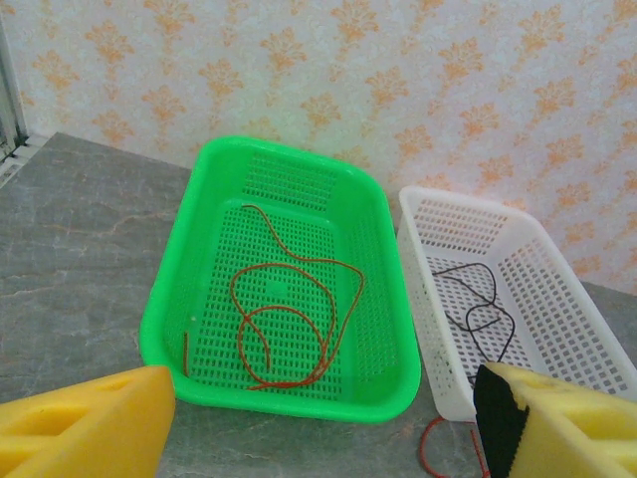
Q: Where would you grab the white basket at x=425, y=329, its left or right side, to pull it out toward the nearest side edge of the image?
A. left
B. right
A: B
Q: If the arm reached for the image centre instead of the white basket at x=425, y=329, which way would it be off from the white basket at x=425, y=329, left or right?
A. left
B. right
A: A
